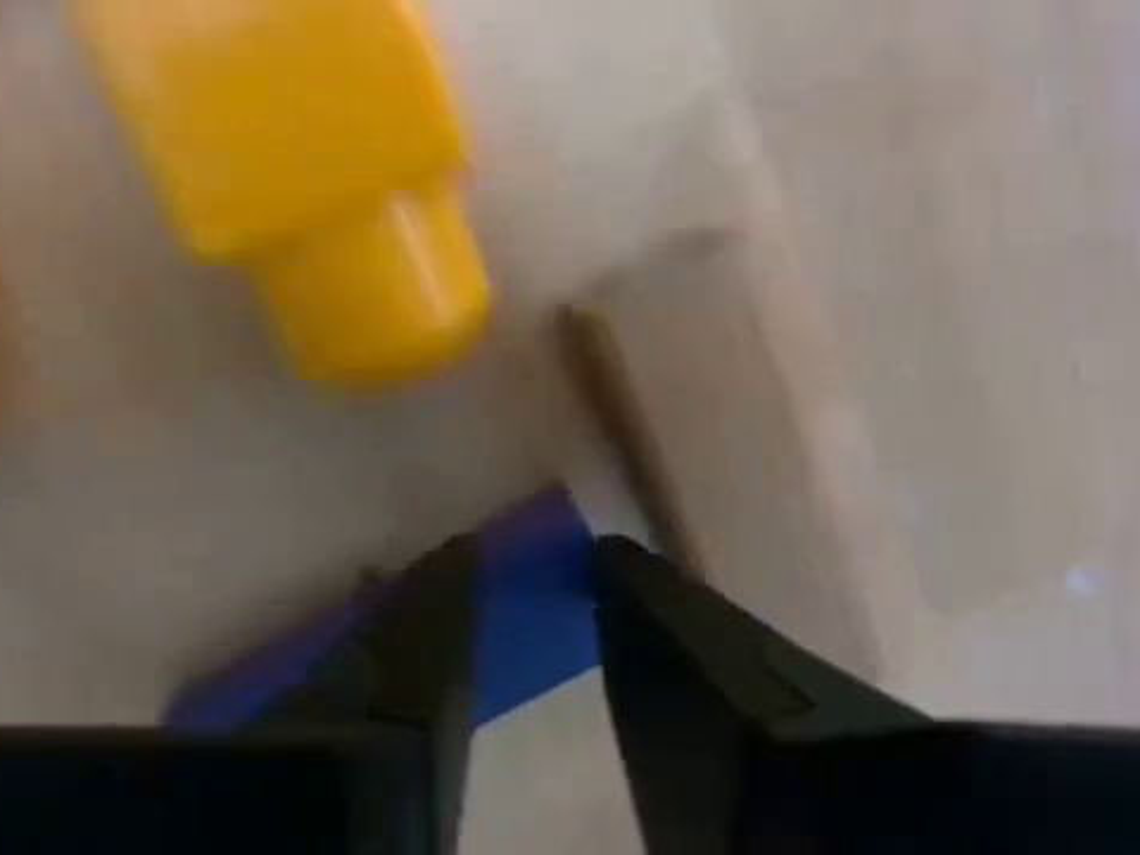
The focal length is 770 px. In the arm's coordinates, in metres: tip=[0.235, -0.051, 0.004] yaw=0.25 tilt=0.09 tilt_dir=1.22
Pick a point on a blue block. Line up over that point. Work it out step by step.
Blue block: at (507, 623)
Where the gripper would land: (537, 561)
Gap right in the picture ≈ -0.004 m
Gap up in the picture ≈ -0.008 m
Picture right, in the arm's axes = (cos(yaw), sin(yaw)) = (cos(0.25), sin(0.25)) = (0.969, 0.247)
Picture up, in the arm's axes = (-sin(yaw), cos(yaw)) = (-0.247, 0.969)
Move = gap right × picture right + gap up × picture up = -0.004 × (0.969, 0.247) + (-0.008) × (-0.247, 0.969) = (-0.002, -0.009) m
New position = tip + move = (0.235, -0.051) + (-0.002, -0.009) = (0.233, -0.060) m
Distance to move = √((-0.002)² + (-0.009)²) = 0.009 m
Lined up already (within 0.02 m)? 0.009 < 0.02, so yes
